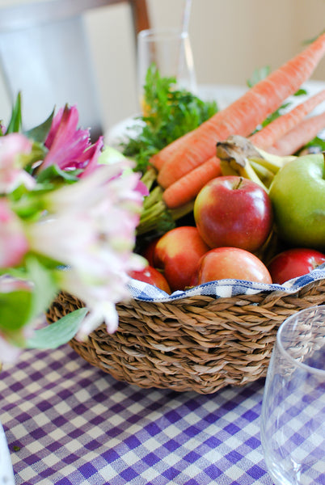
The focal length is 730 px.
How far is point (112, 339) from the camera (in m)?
0.583
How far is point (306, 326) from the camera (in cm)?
51.5
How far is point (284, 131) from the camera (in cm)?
80.0
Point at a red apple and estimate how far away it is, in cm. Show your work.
Position in the image: (234, 213)
Opposite edges: (196, 196), (270, 230)
Span in the image = √((270 - 196)² + (230 - 196)²) = 81 px
True span ≈ 7.0 cm
Depth = focal length · true span / span in the image = 730 · 7.0 / 81 = 63.1 cm
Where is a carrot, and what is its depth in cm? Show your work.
Position in the image: (192, 183)
Opposite edges: (166, 204), (219, 162)
Span in the image = √((219 - 166)² + (204 - 162)²) = 68 px
True span ≈ 6.9 cm
Depth = focal length · true span / span in the image = 730 · 6.9 / 68 = 74.1 cm
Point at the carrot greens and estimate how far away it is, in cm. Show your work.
Position in the image: (165, 117)
Opposite edges: (133, 158), (185, 90)
Span in the image = √((185 - 133)² + (158 - 90)²) = 86 px
True span ≈ 9.9 cm
Depth = focal length · true span / span in the image = 730 · 9.9 / 86 = 84.0 cm
